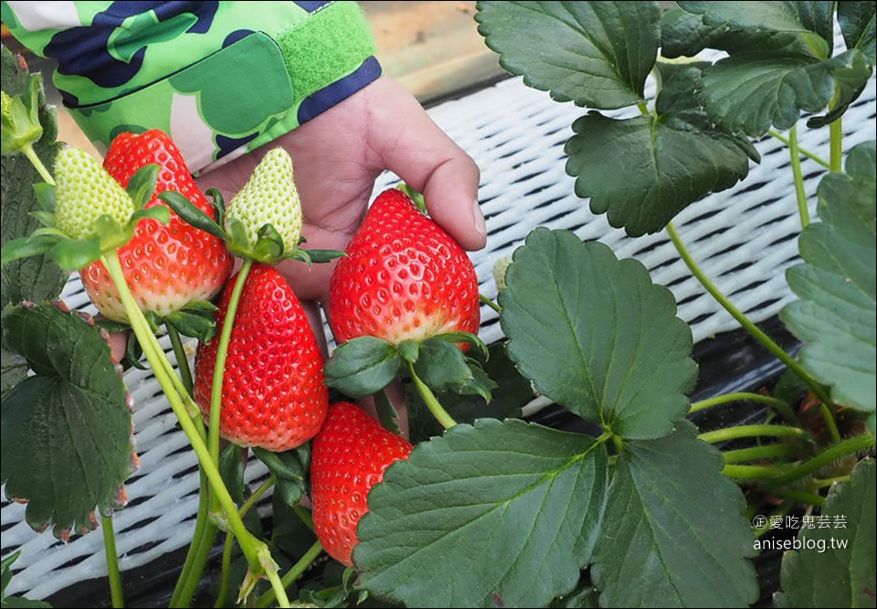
- line length the green strawberry calyx at pixel (258, 216) to the unripe white strawberry at pixel (269, 200): 0.5cm
- the unripe white strawberry at pixel (269, 200) depth estimate: 34.7cm
- the green stalk at pixel (185, 423) distance to camera: 32.7cm
